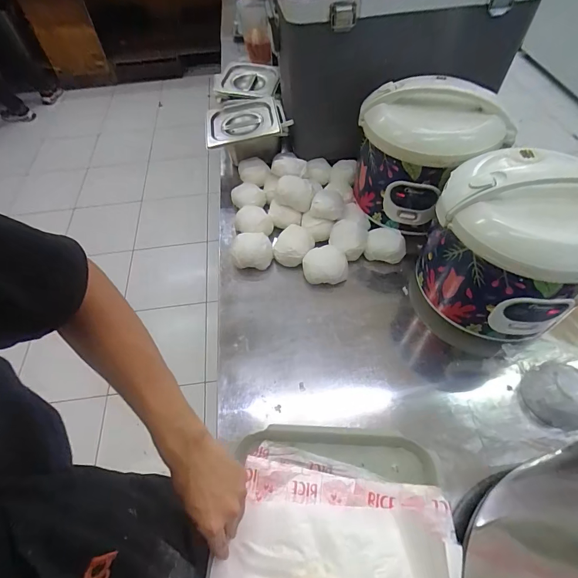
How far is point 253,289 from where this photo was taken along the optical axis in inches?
27.47

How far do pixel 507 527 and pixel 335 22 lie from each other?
777 mm

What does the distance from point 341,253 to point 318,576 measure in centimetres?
48.5

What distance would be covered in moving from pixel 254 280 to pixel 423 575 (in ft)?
1.676

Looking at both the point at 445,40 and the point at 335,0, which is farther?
the point at 445,40

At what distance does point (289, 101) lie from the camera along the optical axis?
985mm

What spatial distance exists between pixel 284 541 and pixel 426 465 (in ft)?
0.707

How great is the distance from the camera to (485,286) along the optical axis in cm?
50.8

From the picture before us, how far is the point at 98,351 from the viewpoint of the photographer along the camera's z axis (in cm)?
38.5

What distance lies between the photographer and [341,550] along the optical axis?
0.451m

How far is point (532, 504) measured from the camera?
1.248ft

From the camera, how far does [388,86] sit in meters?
0.630

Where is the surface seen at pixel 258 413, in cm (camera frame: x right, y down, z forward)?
(-4.9, 20.1, 57.5)

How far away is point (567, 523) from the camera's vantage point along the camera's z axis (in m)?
0.327

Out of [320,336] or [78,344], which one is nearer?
[78,344]

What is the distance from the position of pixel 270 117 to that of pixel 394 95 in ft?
1.026

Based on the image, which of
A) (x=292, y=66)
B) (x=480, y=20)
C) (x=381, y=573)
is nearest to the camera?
(x=381, y=573)

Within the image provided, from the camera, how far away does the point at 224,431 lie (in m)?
0.562

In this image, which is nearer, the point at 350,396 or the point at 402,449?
the point at 402,449

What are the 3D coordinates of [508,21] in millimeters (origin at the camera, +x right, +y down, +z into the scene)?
(406, -495, 664)

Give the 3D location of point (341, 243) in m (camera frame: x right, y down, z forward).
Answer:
(0.103, -0.090, 0.703)

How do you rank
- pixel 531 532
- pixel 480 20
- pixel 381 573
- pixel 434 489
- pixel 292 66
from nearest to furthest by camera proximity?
pixel 531 532 → pixel 381 573 → pixel 434 489 → pixel 480 20 → pixel 292 66

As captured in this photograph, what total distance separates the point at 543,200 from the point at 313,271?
0.371 metres
